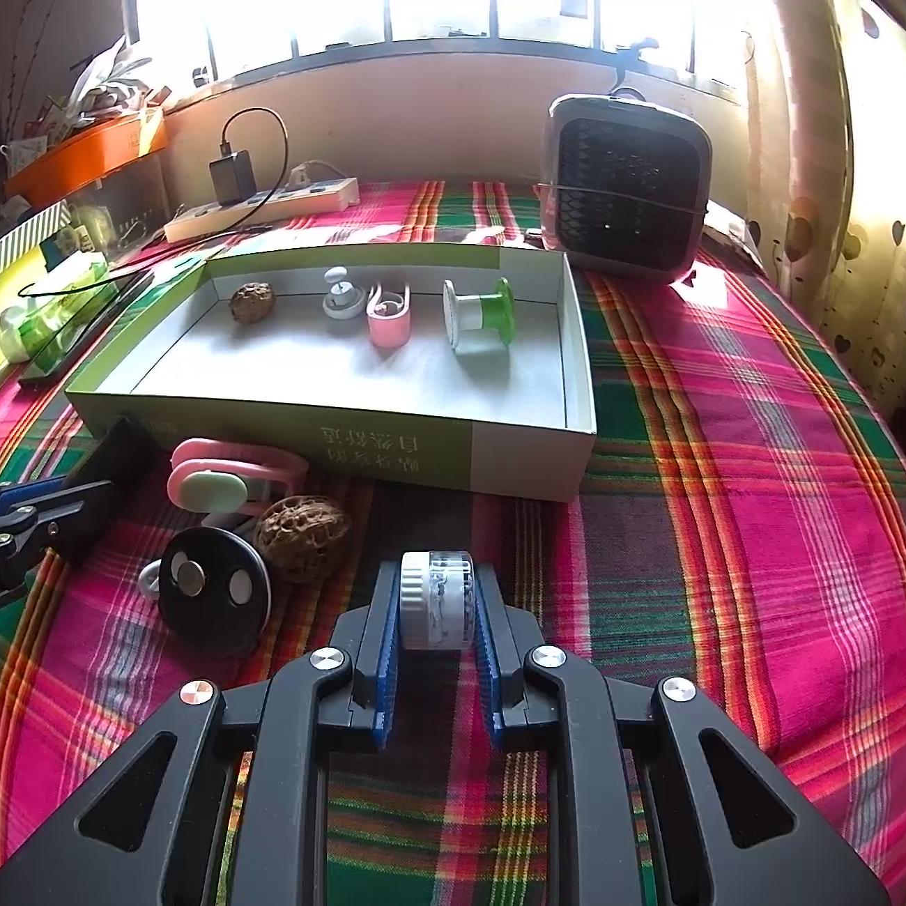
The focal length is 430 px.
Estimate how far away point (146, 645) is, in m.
0.118
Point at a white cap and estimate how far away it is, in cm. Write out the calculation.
Position in the image: (438, 599)
Edges: (398, 601), (475, 601)
Size in the image = 475 - 398 = 77 px
True size ~ 1.9 cm
Distance = focal length * true size / size in the image = 430 * 1.9 / 77 = 10.6 cm
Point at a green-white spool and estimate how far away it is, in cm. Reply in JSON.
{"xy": [479, 318], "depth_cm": 19.2}
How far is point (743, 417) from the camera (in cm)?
17.5
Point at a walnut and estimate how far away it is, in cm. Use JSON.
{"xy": [251, 300], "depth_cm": 22.7}
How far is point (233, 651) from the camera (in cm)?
11.0
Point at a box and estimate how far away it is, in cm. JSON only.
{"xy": [364, 433], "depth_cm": 14.0}
